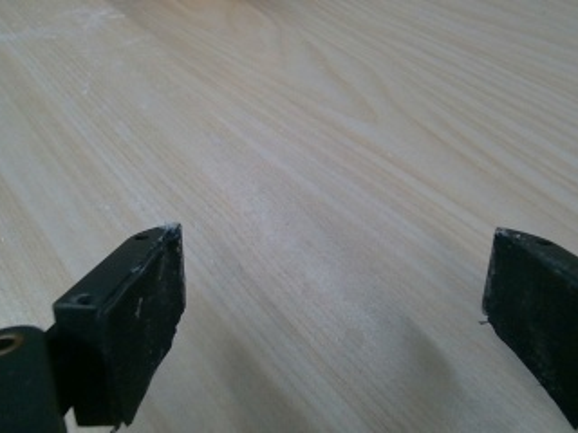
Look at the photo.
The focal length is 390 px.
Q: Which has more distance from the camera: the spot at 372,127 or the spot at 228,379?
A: spot at 372,127
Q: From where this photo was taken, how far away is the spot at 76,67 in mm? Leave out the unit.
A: 186
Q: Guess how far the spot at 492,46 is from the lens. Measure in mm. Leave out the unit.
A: 204
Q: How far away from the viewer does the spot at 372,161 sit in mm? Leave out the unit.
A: 157
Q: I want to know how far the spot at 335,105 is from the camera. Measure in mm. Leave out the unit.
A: 175
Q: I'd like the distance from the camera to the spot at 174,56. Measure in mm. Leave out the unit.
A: 192
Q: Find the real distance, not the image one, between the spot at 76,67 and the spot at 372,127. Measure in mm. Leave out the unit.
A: 141
